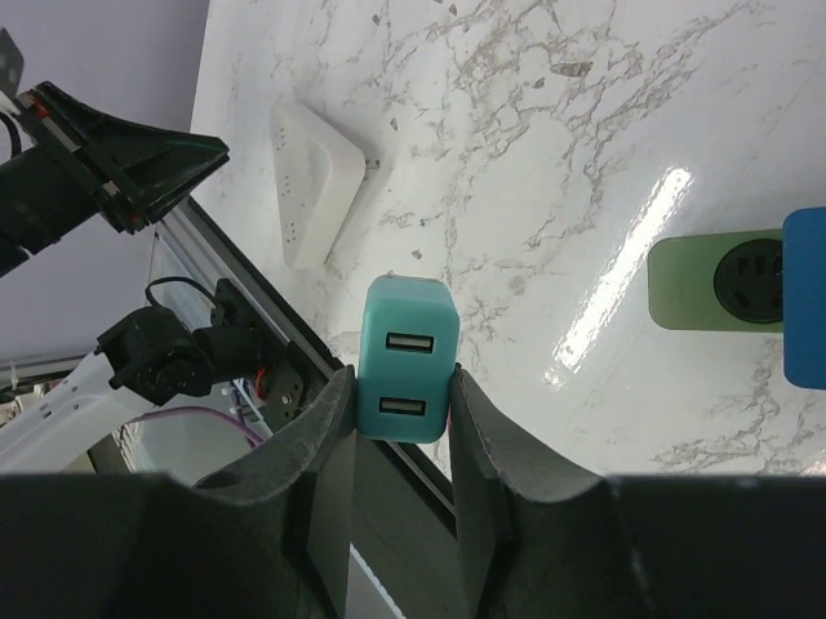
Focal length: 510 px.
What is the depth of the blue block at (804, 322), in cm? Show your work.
Actual size ≈ 5.8 cm
Edge pixels: (804, 209), (804, 387)
Apparent size = 387 - 209 = 178 px
Distance = focal length × actual size / apparent size = 510 × 5.8 / 178 = 16.6 cm
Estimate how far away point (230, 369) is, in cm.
52.8
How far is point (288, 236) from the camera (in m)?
0.460
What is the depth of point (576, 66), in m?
0.293
